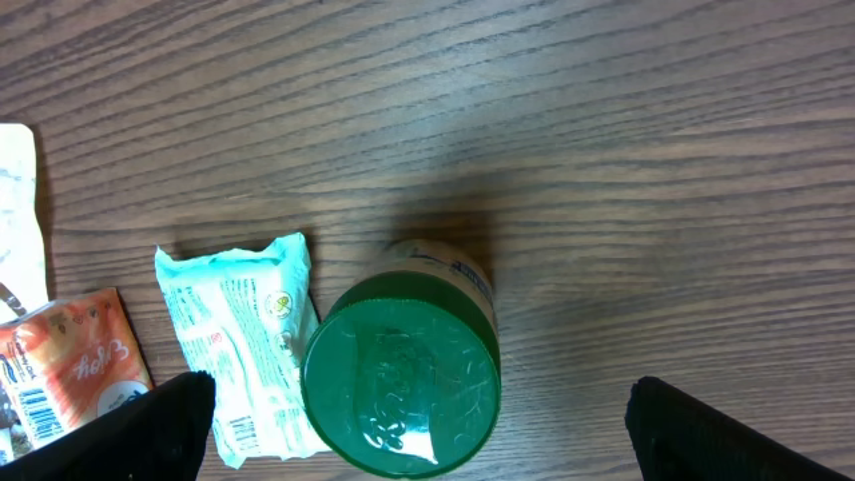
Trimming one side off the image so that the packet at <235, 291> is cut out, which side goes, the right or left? left
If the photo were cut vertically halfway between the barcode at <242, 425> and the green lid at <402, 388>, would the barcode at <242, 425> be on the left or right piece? left
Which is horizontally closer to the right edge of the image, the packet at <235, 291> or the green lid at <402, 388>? the green lid
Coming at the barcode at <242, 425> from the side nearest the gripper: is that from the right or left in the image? right
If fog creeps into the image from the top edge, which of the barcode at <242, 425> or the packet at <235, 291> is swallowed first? the packet
